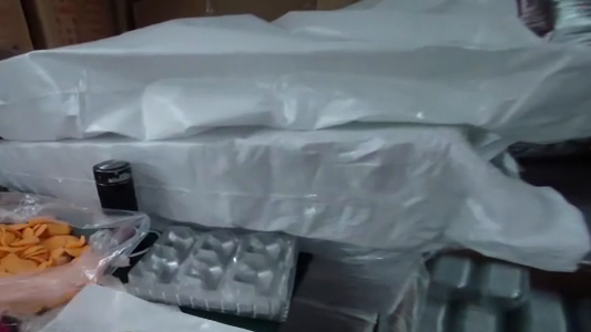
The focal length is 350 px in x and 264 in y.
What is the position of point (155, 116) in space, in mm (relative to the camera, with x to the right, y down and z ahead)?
(-200, -115, 567)

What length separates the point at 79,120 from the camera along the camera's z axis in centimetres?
56.0

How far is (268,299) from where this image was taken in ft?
1.43

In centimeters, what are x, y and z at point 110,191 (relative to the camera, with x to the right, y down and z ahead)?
(-27.2, 3.6, 53.3)

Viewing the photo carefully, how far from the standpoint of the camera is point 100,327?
35.7cm

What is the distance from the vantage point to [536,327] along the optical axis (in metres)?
1.07

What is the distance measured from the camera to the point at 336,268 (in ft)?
2.12

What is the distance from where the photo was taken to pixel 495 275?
3.809 ft

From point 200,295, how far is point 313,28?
599mm

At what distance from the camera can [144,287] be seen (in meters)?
0.44

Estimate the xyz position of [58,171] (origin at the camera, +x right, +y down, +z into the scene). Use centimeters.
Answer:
(-45.0, -1.8, 64.1)

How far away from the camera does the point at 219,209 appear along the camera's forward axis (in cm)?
57.9

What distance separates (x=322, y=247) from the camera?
2.028 feet

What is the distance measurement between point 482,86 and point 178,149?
1.044 feet
